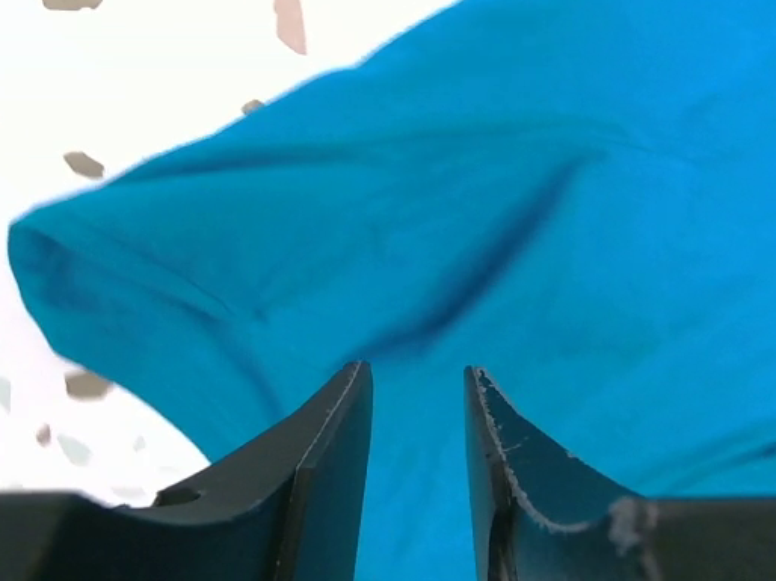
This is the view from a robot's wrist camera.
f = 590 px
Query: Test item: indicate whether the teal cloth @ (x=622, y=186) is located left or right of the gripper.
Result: Pretty sure it's right.
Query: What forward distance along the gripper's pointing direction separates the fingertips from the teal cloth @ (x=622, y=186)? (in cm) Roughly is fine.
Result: It's 12 cm.
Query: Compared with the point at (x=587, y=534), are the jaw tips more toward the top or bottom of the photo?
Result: The jaw tips are closer to the top edge than the point at (x=587, y=534).
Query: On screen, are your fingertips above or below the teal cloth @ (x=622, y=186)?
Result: In the frame, the fingertips are below the teal cloth @ (x=622, y=186).
